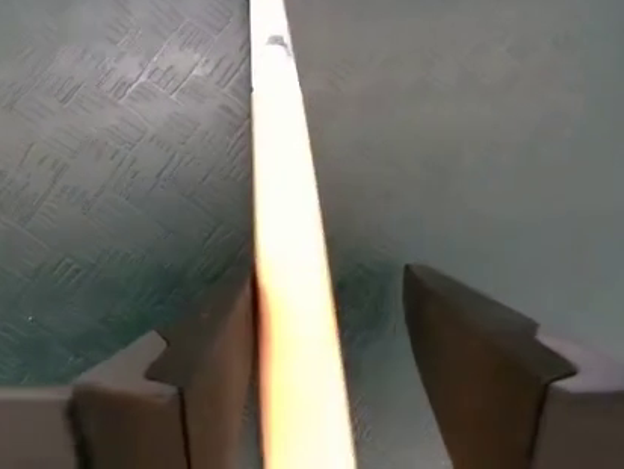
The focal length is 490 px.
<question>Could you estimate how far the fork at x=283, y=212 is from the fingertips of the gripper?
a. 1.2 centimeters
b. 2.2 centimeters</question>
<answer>b</answer>
